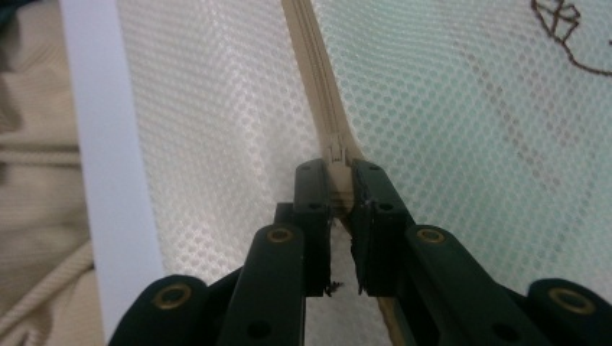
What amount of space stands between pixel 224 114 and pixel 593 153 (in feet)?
0.527

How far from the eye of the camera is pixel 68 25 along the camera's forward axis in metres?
0.151

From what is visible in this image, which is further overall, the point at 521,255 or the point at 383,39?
the point at 383,39

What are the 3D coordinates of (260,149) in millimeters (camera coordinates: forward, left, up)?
(130, 19, 10)

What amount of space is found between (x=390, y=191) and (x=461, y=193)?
0.215 feet

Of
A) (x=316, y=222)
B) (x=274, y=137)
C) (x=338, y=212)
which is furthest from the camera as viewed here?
(x=274, y=137)

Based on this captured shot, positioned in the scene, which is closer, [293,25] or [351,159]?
[351,159]

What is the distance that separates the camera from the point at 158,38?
5.87 inches

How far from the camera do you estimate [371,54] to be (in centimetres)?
14.6

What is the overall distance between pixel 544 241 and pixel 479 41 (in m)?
0.093

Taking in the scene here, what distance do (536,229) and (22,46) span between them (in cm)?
32.6

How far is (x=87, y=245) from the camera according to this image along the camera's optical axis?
20.5 cm

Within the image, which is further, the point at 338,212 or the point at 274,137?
the point at 274,137

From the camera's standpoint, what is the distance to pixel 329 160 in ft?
0.346

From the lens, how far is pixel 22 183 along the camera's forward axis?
0.639ft

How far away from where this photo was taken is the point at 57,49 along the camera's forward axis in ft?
0.717

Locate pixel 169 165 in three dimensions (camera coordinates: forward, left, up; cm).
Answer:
(13.7, 5.9, 0.3)

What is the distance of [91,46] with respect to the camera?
0.149 meters

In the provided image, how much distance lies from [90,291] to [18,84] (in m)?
0.147

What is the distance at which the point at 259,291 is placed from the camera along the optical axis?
0.178 feet

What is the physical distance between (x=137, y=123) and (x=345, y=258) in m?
0.110

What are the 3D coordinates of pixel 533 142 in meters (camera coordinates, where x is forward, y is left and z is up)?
(0.136, -0.099, 0.013)

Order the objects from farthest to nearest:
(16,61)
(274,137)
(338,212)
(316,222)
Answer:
(16,61) > (274,137) > (338,212) > (316,222)
